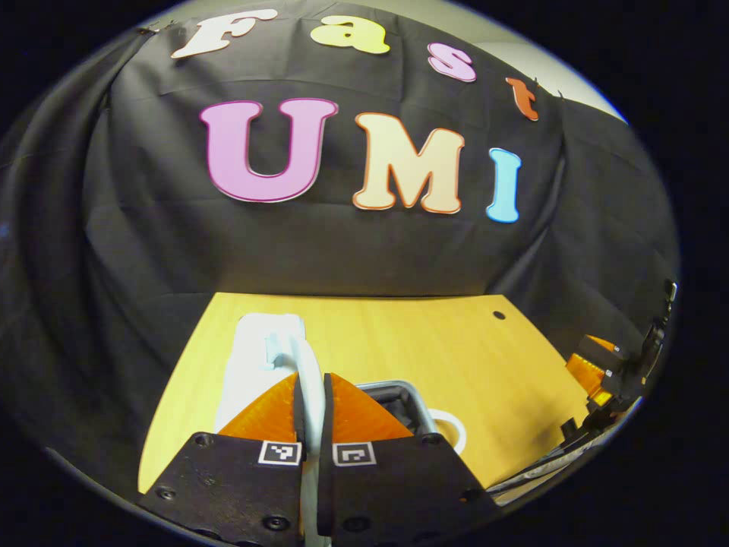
Question: Camera distance of the spot at pixel column 405, row 267?
Answer: That's 29.6 in.

Question: Using depth, how far is the spot at pixel column 405, row 267 from the spot at pixel column 344, row 250?
Answer: Estimated: 8.3 in.

Question: What is the depth value of the spot at pixel column 344, row 250?
Answer: That's 25.8 in.

Question: Does the spot at pixel column 408, row 274 appear closer to the camera than the spot at pixel column 250, row 207 in this picture?
Answer: no

